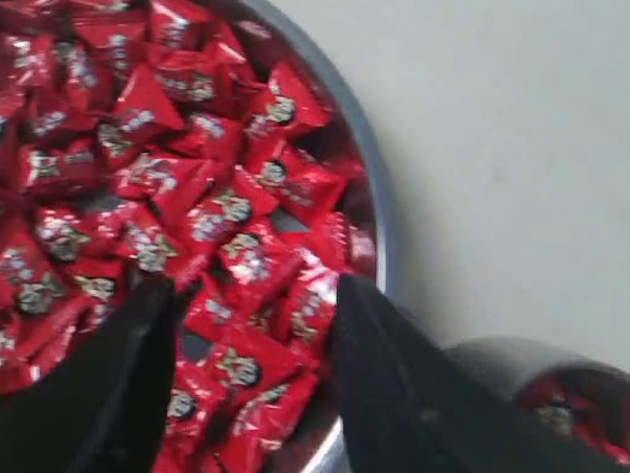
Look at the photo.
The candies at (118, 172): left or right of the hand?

left

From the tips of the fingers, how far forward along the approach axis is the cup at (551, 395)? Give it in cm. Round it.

5 centimetres

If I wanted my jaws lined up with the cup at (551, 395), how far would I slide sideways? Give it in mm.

right 94 millimetres

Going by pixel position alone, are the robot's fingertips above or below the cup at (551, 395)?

above

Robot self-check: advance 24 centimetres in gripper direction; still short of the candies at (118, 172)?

no

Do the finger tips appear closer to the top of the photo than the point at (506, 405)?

yes

